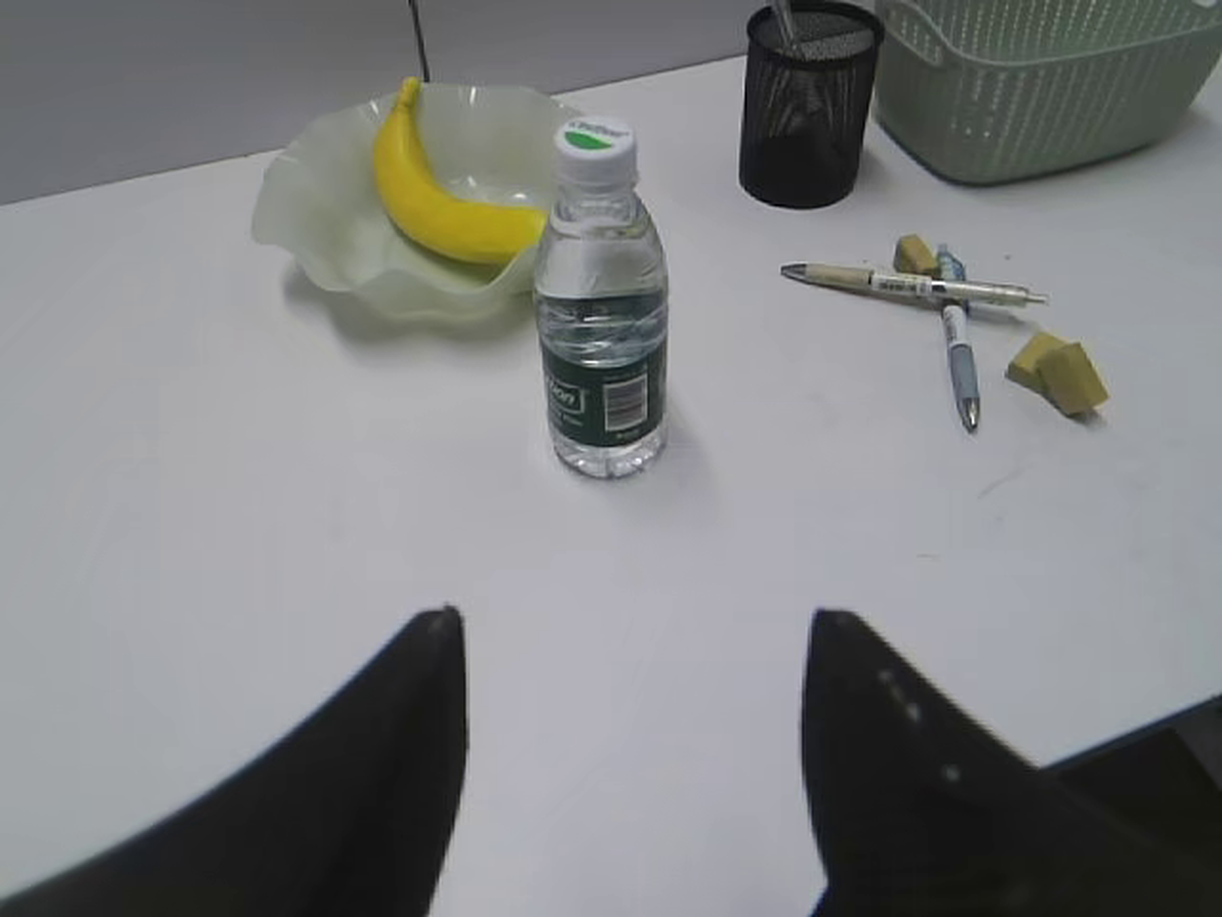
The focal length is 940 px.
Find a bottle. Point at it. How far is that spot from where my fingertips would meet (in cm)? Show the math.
Where the fingertips would meet: pixel (632, 701), depth ≈ 12.0 cm
Bottle: pixel (602, 325), depth ≈ 38.4 cm
Ahead = object depth − fingertip depth = 38.4 − 12.0 = 26.4 cm
Right of the fingertips ≈ -0.6 cm
Down from the fingertips ≈ -7.6 cm
Total distance = √(ahead² + right² + down²) = √(26.4² + (-0.6)² + (-7.6)²) = 27.5 cm
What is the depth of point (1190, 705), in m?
0.367
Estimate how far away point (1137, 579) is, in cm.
40.5
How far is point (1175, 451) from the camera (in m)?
0.453
